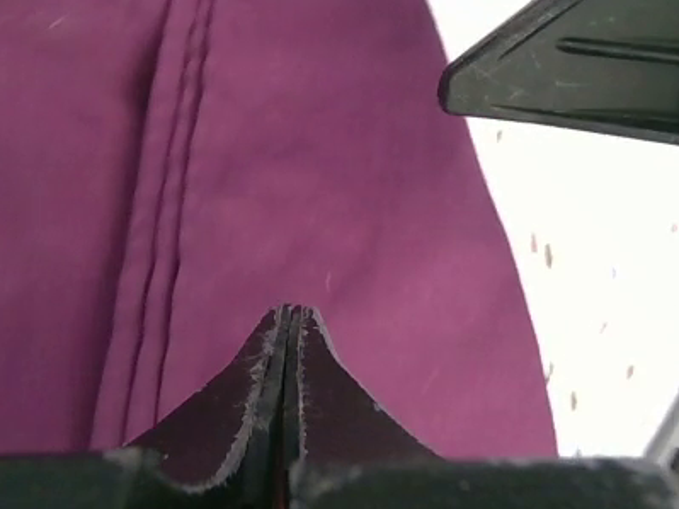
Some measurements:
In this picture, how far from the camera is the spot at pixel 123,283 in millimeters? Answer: around 198 millimeters
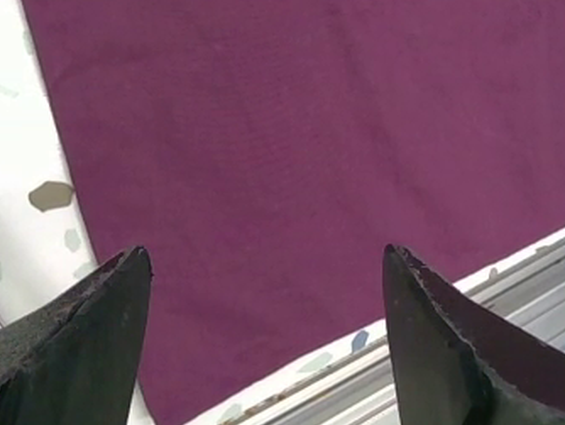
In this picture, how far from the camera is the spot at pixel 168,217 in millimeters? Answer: around 324 millimeters
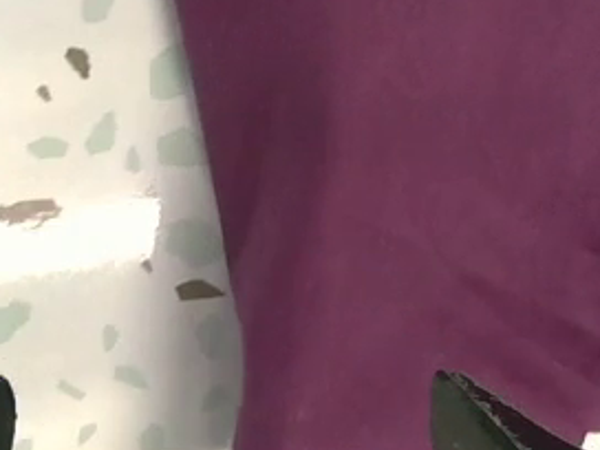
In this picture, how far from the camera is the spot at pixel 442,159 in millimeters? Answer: around 279 millimeters
